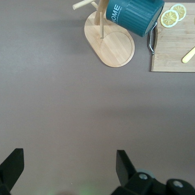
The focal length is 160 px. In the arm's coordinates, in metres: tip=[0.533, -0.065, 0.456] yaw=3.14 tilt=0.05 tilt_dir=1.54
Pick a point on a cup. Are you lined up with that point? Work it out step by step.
Cup: at (133, 14)
Going straight down, the gripper lands at: (77, 98)
Error right in the image ≈ 0.124 m
Error up in the image ≈ 0.209 m
Image right, in the arm's axes = (cos(yaw), sin(yaw)) = (cos(3.14), sin(3.14)) = (-1.000, 0.002)
Image up, in the arm's axes = (-sin(yaw), cos(yaw)) = (-0.002, -1.000)
Move = error right × image right + error up × image up = 0.124 × (-1.000, 0.002) + 0.209 × (-0.002, -1.000) = (-0.124, -0.209) m
Goal = tip + move = (0.533, -0.065) + (-0.124, -0.209) = (0.409, -0.274) m
Length of the move = √((-0.124)² + (-0.209)²) = 0.243 m
Lined up (within 0.02 m)? 0.243 ≥ 0.02, so no
